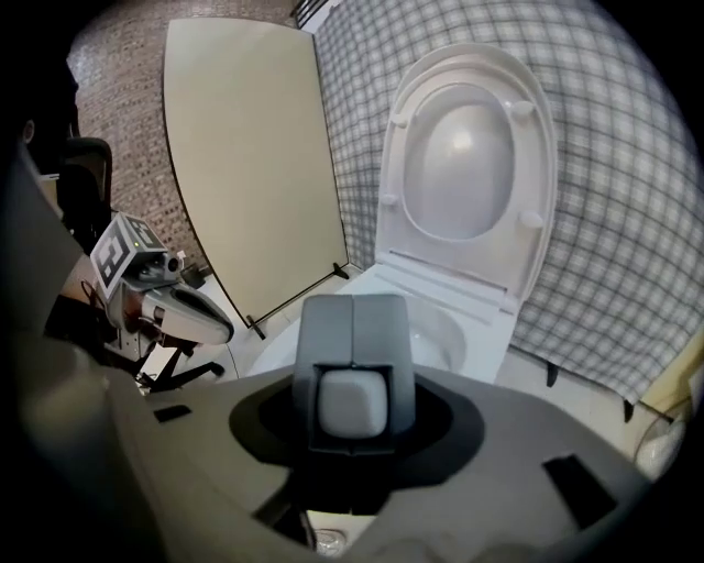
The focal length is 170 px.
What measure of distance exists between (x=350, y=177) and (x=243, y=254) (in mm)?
740

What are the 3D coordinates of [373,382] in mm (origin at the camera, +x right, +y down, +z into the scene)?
(9, 44, 64)

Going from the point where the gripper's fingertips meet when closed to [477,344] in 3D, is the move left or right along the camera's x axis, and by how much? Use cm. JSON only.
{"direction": "right", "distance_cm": 21.8}

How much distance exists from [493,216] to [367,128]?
0.70m

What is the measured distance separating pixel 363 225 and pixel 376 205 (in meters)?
0.19

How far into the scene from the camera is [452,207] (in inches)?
12.70

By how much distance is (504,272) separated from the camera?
249 mm

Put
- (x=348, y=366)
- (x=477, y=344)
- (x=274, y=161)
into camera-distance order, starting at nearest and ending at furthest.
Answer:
(x=348, y=366)
(x=477, y=344)
(x=274, y=161)

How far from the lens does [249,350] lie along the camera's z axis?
0.78 meters

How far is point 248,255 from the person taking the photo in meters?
0.80

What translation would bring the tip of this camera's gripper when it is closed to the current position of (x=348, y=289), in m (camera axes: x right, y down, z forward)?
(-0.003, -0.027, 0.304)

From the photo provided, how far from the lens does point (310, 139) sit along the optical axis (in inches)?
31.58

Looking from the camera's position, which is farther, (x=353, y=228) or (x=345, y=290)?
(x=353, y=228)

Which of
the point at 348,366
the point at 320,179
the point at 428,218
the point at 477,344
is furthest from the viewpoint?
the point at 320,179

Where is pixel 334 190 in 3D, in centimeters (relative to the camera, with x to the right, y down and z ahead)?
(-11.8, -60.4, 104.6)

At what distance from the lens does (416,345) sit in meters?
0.40

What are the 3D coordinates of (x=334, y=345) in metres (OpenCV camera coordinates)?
(-0.008, 0.029, 0.069)

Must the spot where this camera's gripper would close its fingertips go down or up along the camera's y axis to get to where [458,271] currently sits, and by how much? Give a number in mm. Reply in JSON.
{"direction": "up", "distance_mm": 71}

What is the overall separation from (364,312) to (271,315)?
1.07 metres

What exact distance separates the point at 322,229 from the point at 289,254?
0.28 metres

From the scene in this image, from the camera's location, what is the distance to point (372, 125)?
580 mm

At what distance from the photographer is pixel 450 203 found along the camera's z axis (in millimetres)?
324

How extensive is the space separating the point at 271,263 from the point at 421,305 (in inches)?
33.65

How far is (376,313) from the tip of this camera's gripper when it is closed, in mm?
50

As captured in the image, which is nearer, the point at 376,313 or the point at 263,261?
the point at 376,313

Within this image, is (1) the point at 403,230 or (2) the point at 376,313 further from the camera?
(1) the point at 403,230

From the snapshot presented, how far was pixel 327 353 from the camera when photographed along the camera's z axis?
6.7 centimetres
